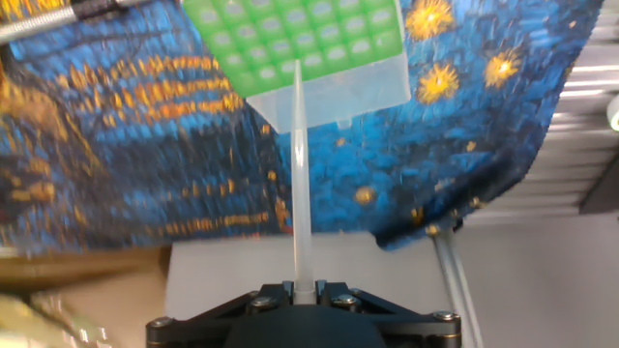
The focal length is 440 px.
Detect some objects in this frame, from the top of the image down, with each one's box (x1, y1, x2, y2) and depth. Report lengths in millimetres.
- green pipette tip rack: [183, 0, 403, 98]; 281 mm
- blue starry night mat: [0, 0, 602, 254]; 536 mm
- grey metal pole: [432, 230, 484, 348]; 716 mm

